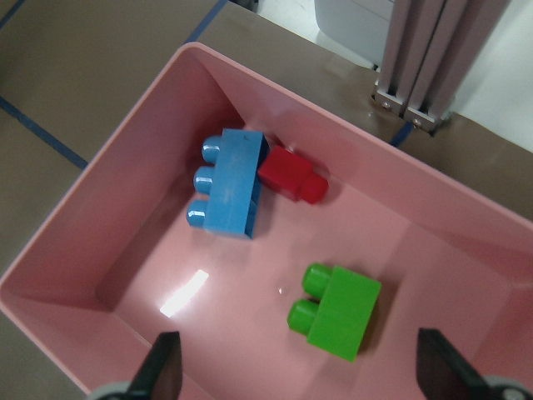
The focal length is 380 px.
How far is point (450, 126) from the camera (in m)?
0.345
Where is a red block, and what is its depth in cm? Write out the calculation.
Pixel: (286, 171)
Endpoints: (264, 161), (325, 193)
Span in pixels = √((325 − 264)² + (193 − 161)²) = 69 px
True span ≈ 6.1 cm
Depth = focal length × true span / span in pixels = 380 × 6.1 / 69 = 33.6 cm
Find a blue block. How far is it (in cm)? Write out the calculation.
Pixel: (237, 152)
Endpoints: (218, 232), (237, 130)
Span in pixels = √((237 − 218)² + (232 − 130)²) = 104 px
True span ≈ 9.3 cm
Depth = focal length × true span / span in pixels = 380 × 9.3 / 104 = 34.0 cm
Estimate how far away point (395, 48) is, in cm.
28.1
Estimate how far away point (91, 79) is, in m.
0.431
